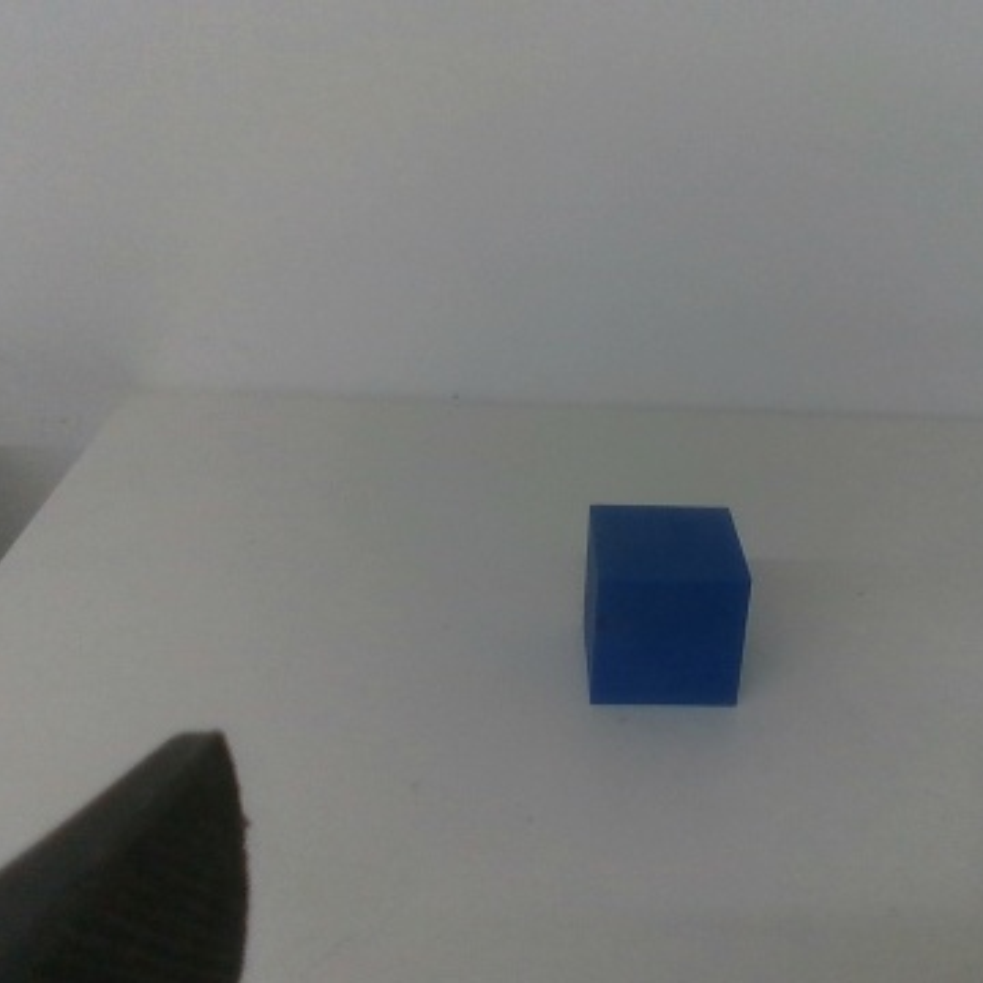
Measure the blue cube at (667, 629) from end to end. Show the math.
Physical span ~ 6.6 cm
Edges: (667, 509), (667, 703)
Span in pixels = 703 - 509 = 194 px
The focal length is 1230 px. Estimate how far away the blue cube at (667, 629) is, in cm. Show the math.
Depth = focal length * physical span / span in pixels = 1230 * 6.6 / 194 = 41.8 cm
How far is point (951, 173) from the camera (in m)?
0.583
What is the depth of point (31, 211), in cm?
58.0
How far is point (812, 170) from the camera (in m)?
0.581
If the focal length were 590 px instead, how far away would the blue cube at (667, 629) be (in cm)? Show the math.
Depth = focal length * physical span / span in pixels = 590 * 6.6 / 194 = 20.1 cm
